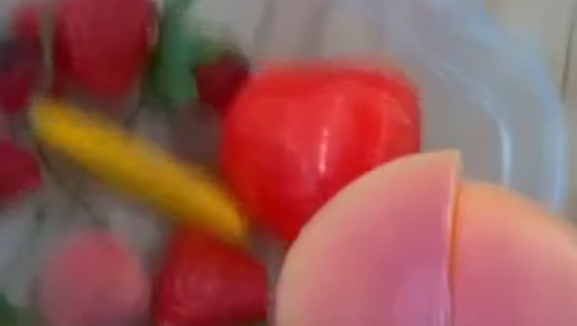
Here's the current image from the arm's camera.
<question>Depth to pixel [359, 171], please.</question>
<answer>19.0 centimeters</answer>
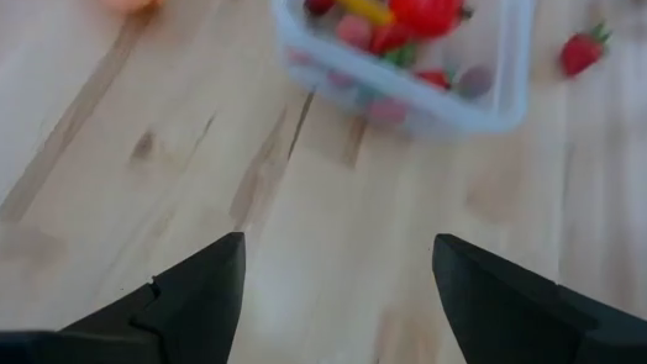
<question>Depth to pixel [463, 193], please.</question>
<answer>30.3 centimeters</answer>
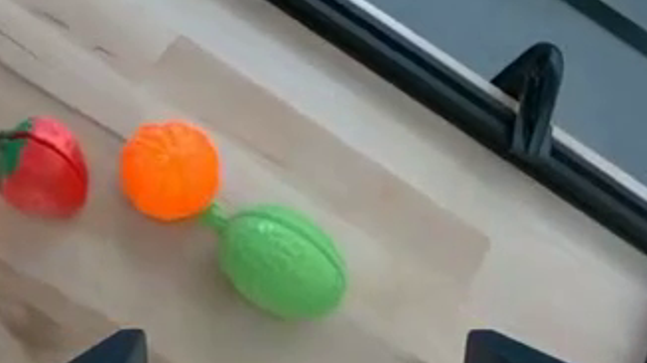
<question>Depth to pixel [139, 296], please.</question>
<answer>32.5 centimeters</answer>
